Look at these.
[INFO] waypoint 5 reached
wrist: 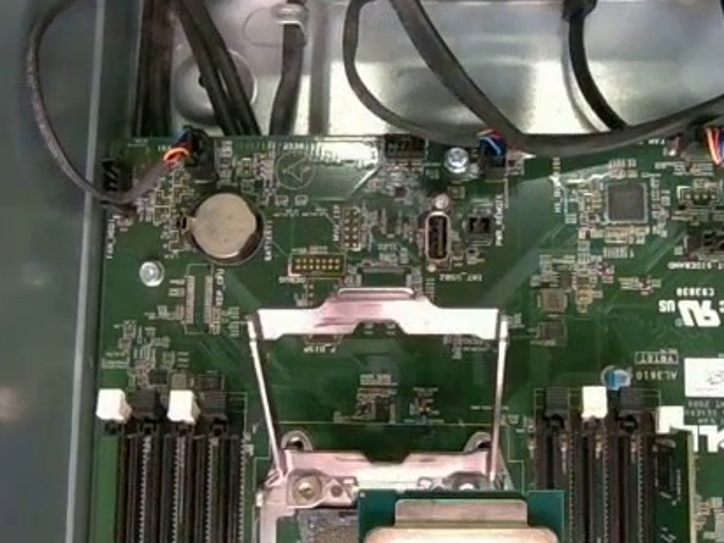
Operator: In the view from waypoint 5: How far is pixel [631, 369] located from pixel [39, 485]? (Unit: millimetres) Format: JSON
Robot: {"answer_mm": 171}
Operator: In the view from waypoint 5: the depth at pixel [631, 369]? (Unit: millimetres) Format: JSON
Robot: {"answer_mm": 201}
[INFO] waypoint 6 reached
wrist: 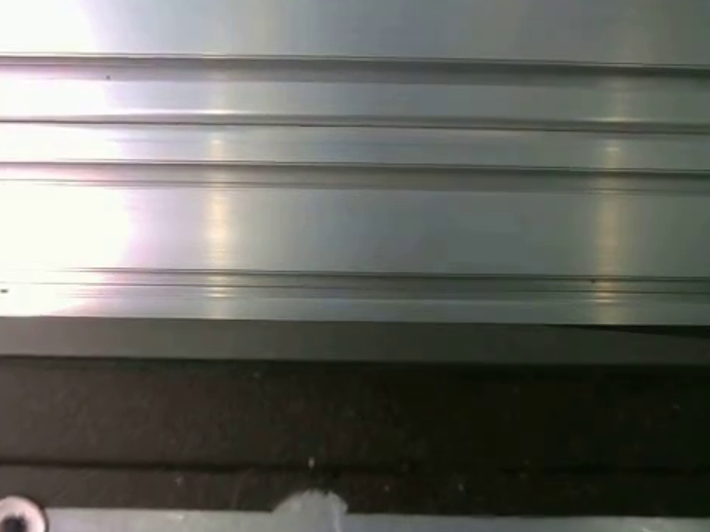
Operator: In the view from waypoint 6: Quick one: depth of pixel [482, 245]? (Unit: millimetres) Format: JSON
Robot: {"answer_mm": 229}
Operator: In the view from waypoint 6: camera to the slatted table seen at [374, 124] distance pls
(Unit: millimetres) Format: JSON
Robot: {"answer_mm": 229}
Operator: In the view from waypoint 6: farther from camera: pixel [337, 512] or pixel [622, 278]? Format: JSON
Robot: {"answer": "pixel [622, 278]"}
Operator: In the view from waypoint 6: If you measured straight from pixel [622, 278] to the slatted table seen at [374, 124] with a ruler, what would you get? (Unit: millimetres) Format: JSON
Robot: {"answer_mm": 110}
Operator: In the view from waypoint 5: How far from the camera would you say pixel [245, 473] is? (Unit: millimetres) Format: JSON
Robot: {"answer_mm": 207}
